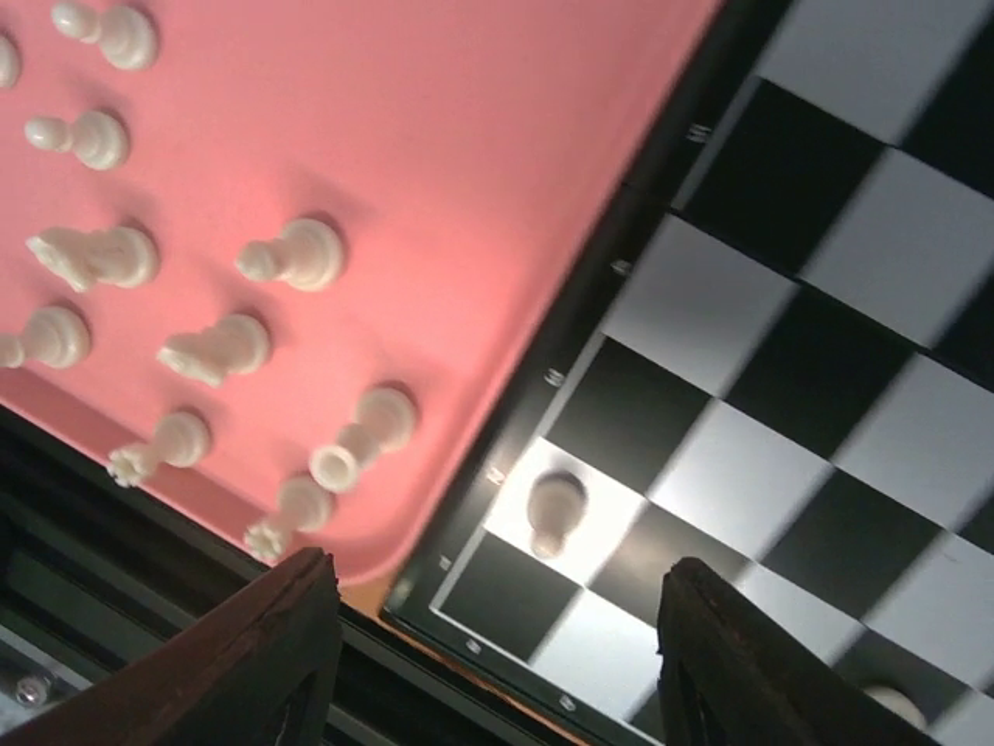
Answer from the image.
What distance separates the pink tray from the camera?
(1) 6 in
(2) 4 in
Answer: (1)
What distance separates the dark square at (x=792, y=162) from the camera?
(1) 1 in
(2) 5 in
(3) 10 in
(4) 3 in
Answer: (2)
The dark square at (x=792, y=162): how wide?
(1) 2 in
(2) 1 in
Answer: (2)
Checking: how far is the dark square at (x=792, y=162) from the pink tray at (x=463, y=132)? A rough figure will do.
Answer: 3 in.
